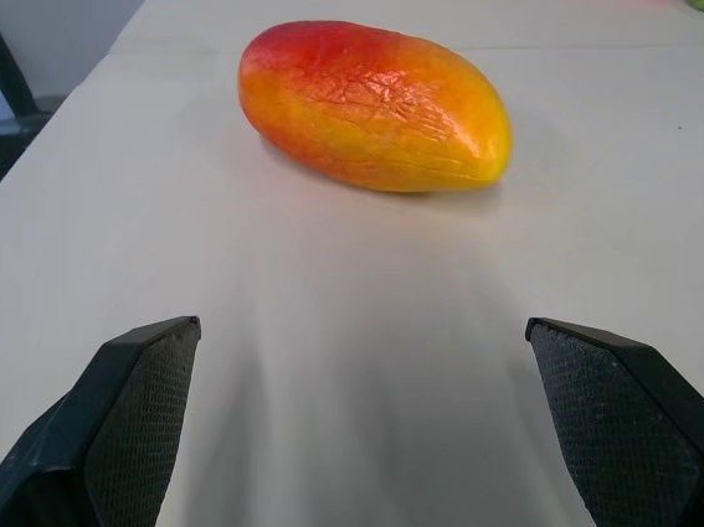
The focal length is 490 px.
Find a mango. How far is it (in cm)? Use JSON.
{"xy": [373, 104], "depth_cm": 15.9}
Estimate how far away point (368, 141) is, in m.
0.163
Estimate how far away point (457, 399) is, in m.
0.132
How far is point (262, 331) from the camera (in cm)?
15.0
